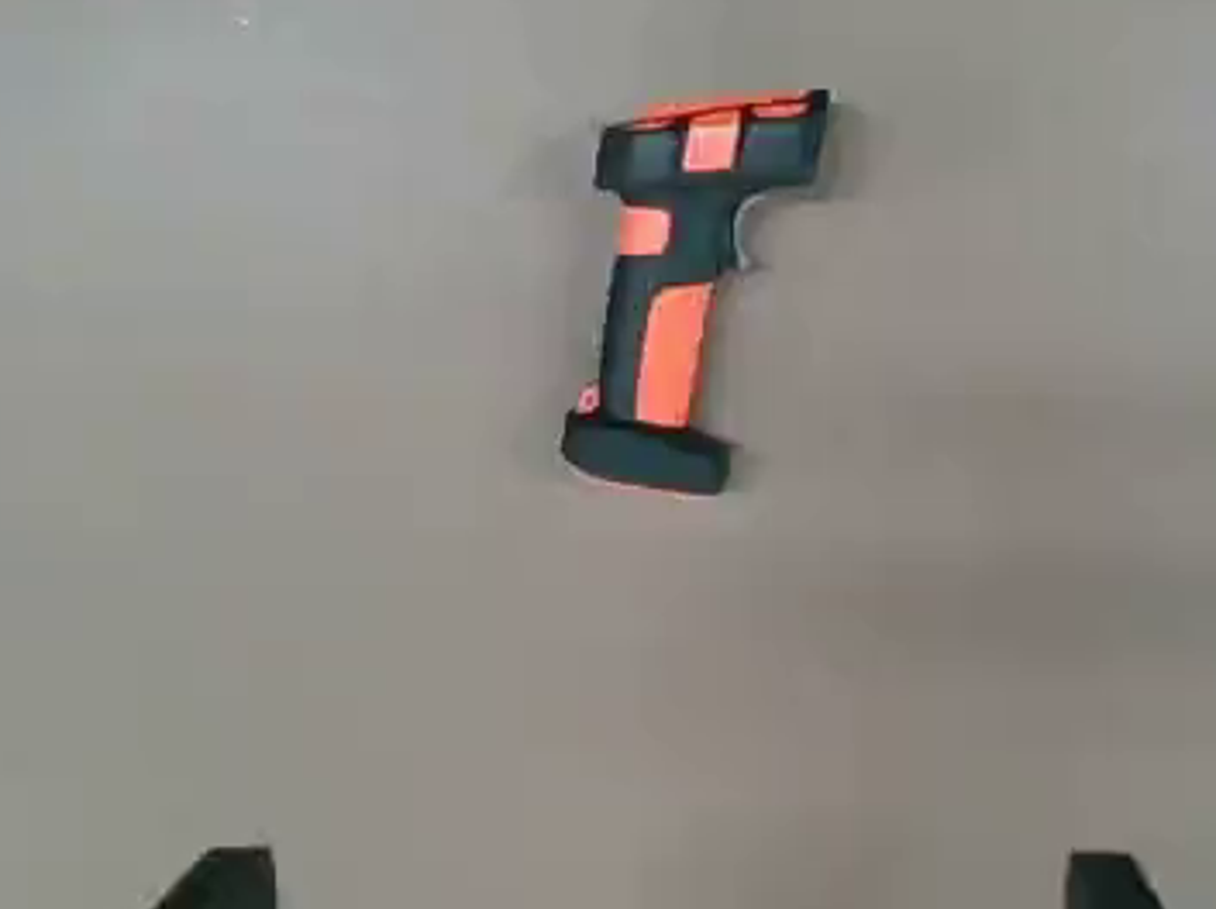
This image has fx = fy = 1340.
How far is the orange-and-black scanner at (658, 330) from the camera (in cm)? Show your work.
True size ≈ 17.8 cm
Edges: (616, 479), (724, 101)
Apparent size = sqrt((724 - 616)^2 + (479 - 101)^2) = 393 px
Depth = focal length * true size / apparent size = 1340 * 17.8 / 393 = 60.7 cm
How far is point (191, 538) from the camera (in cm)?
65.2
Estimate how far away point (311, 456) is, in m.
0.65
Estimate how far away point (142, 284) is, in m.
0.63
